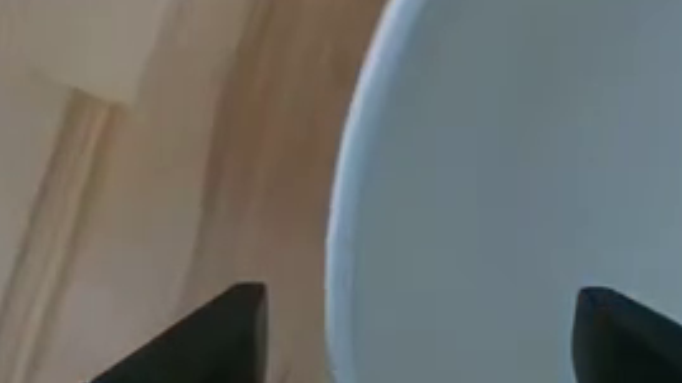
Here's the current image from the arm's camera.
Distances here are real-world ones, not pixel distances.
**Question:** How far is the spot at (675, 379) from the spot at (670, 158)? Roughly is fine. Reply in plain English.
**Answer:** That's roughly 88 mm.

**Question:** In this picture, how far from the camera is the spot at (226, 1)? Roughly is fine. Reply in plain English.
**Answer:** 150 mm from the camera.

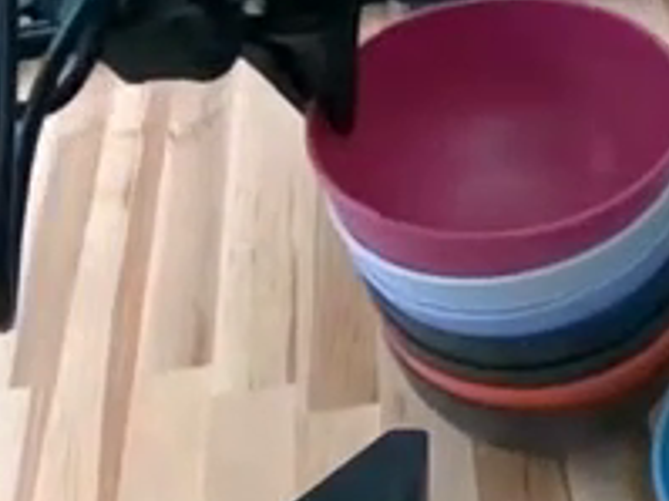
**Question:** How far is the spot at (99, 156) from the spot at (277, 458)? Roughly is fine. Reply in plain English.
**Answer:** That's roughly 306 mm.

**Question:** In this picture, how far from the camera is the spot at (529, 438)? Roughly is fine. Reply in plain English.
**Answer:** 469 mm from the camera.

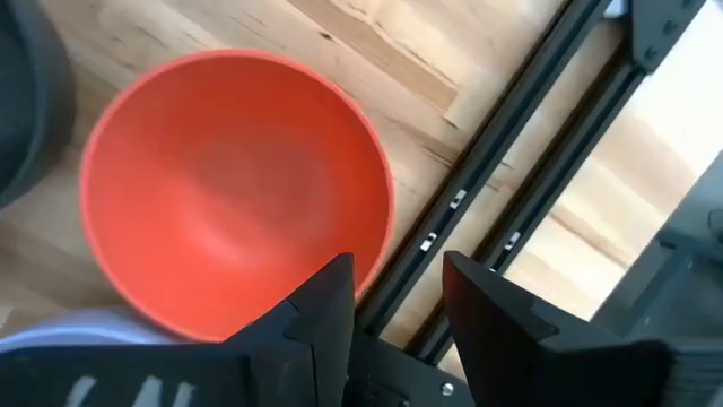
**Question:** How far is the spot at (17, 25) from the spot at (220, 119)? Roughly is fine. Reply in plain English.
**Answer:** That's roughly 123 mm.

**Question:** In this picture, how far from the camera is the spot at (61, 185)? Roughly is fine. Reply in plain English.
**Answer:** 229 mm from the camera.

